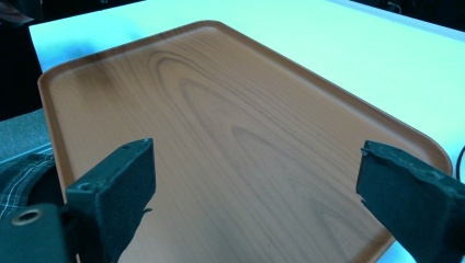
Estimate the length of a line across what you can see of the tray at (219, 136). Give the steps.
True size: about 33.4 cm
Edges: (54, 142), (435, 142)
Size in the image = 435 - 54 = 381 px
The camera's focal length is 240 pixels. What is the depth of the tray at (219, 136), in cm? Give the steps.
Depth = focal length * true size / size in the image = 240 * 33.4 / 381 = 21.0 cm
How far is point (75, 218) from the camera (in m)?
0.060
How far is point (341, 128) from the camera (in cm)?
22.3
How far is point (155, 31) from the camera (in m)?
0.402
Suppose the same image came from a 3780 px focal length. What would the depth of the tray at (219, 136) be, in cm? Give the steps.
Depth = focal length * true size / size in the image = 3780 * 33.4 / 381 = 331.4 cm
